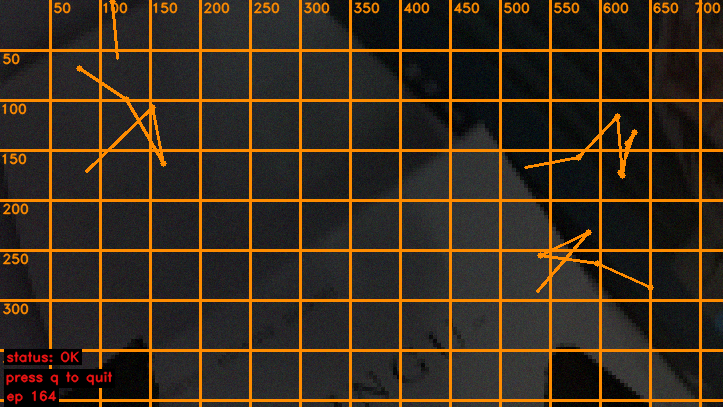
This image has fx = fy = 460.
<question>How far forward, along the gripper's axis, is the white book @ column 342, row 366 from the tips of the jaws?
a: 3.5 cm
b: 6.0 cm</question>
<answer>a</answer>
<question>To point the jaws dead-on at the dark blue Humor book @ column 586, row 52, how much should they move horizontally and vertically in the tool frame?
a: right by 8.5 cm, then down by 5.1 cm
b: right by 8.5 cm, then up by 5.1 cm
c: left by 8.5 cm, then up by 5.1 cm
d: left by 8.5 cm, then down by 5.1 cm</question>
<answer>b</answer>
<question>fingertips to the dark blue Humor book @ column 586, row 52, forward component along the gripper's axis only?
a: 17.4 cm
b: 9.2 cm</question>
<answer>b</answer>
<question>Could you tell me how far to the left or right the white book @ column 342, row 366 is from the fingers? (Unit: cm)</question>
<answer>Left by 0.4 cm</answer>
